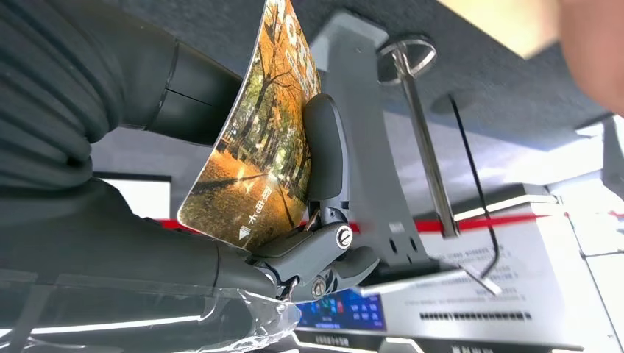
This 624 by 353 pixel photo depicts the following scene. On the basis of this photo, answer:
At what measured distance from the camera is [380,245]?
1107 mm

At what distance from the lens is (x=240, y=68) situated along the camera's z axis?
63.03 inches
